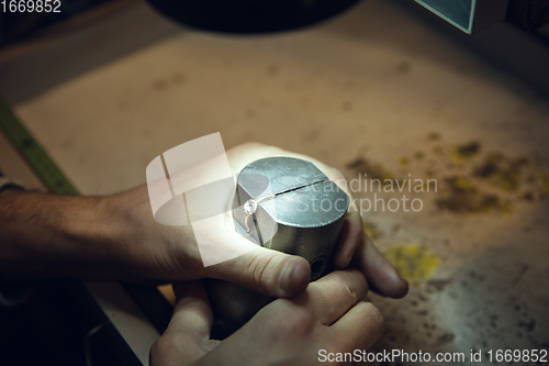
I need the length of the polished metal tool. Report lengths in millimetres. Use a full sentence.

Physically, the polished metal tool is about 110 millimeters in length.

How wide is the polished metal tool, so I know how far to open the claw? Report lengths in millimetres. Use a full sentence.

For the polished metal tool, the width is 62 millimeters.

What's the distance to the polished metal tool from the camera position? Report lengths in millimetres. Use a full sentence.

The estimated depth of the polished metal tool from the camera is 310 millimeters.

